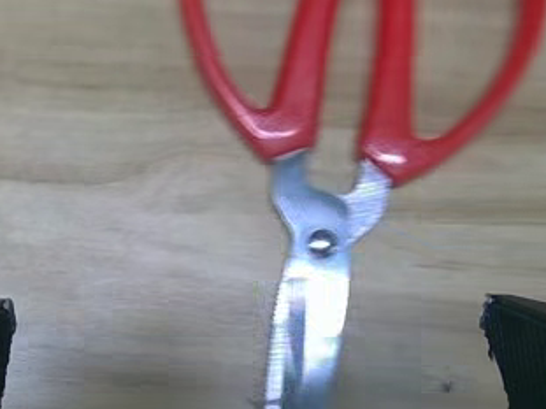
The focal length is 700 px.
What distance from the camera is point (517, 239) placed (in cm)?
16.3

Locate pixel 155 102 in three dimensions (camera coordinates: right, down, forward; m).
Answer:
(-0.027, -0.023, 0.159)

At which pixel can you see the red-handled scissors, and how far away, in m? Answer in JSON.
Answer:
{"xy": [353, 167], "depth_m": 0.165}

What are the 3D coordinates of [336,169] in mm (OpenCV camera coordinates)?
(14, -8, 165)

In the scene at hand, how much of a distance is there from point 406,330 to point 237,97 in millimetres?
64

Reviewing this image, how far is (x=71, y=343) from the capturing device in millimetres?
144

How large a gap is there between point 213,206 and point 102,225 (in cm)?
2.5

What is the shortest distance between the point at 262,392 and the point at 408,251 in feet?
0.148

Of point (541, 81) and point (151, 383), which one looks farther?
point (541, 81)

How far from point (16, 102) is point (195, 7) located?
1.82 inches

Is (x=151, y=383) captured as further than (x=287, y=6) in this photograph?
No

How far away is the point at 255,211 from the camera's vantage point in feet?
0.516

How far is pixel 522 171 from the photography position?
0.167 m

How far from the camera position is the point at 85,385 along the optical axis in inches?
5.63

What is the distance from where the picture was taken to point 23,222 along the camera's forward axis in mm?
148

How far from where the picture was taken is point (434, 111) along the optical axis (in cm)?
17.0

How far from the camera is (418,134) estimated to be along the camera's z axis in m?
0.168
